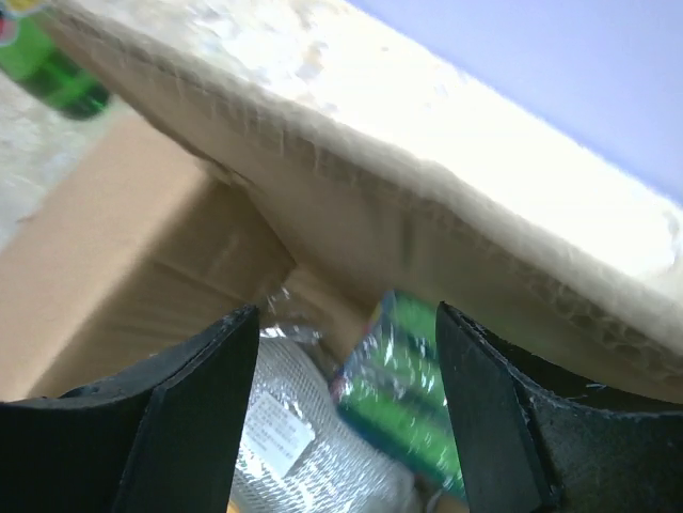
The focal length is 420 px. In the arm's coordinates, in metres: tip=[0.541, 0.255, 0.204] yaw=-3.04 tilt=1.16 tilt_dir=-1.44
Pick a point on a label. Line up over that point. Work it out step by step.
Label: at (275, 435)
Where the gripper would land: (365, 352)
Offset right in the picture ~ -0.070 m
Offset up in the picture ~ -0.061 m
Picture right, in the arm's axes = (cos(yaw), sin(yaw)) = (cos(-3.04), sin(-3.04)) = (-0.995, -0.101)
Picture up, in the arm's axes = (-sin(yaw), cos(yaw)) = (0.101, -0.995)
Move = offset right * picture right + offset up * picture up = -0.070 * (-0.995, -0.101) + (-0.061) * (0.101, -0.995) = (0.063, 0.068) m
New position = tip + move = (0.541, 0.255) + (0.063, 0.068) = (0.604, 0.323) m
Length of the move = sqrt(0.063**2 + 0.068**2) = 0.093 m
Lined up to begin with (within 0.02 m)? 0.093 >= 0.02, so no
